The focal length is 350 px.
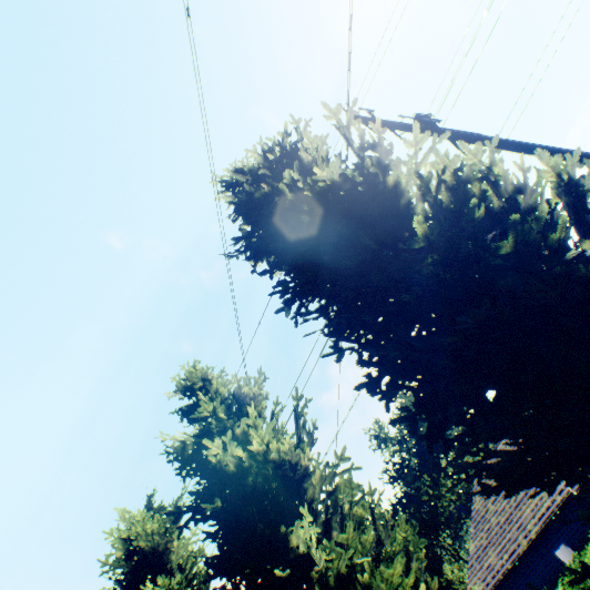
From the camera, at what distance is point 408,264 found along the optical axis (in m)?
4.09

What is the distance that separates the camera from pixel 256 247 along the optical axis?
756cm

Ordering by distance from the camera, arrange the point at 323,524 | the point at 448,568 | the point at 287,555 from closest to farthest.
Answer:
the point at 287,555
the point at 323,524
the point at 448,568

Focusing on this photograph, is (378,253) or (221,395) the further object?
(221,395)

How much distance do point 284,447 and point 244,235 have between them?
4205 millimetres

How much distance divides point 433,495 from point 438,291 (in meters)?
83.7

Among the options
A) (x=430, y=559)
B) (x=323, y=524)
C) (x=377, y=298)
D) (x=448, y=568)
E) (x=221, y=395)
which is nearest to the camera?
(x=377, y=298)

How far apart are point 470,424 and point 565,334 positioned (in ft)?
6.02

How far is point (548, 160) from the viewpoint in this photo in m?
4.39

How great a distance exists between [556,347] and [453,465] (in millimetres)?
2426

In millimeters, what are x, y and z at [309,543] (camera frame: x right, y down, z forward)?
(243, 4184, 6176)

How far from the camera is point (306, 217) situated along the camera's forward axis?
5.37 meters

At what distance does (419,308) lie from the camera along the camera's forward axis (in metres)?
4.20

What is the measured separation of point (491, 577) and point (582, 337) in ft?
88.2

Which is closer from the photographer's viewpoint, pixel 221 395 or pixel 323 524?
pixel 323 524

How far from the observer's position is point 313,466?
7789 mm

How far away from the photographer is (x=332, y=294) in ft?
20.3

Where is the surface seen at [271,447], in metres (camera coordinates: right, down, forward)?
(-0.49, 3.08, 7.32)

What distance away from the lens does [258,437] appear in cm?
700

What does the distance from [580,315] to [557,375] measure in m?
0.92

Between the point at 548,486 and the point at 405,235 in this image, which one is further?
the point at 405,235

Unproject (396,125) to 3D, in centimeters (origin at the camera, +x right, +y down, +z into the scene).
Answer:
(248, -416, 865)

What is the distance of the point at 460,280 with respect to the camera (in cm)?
414
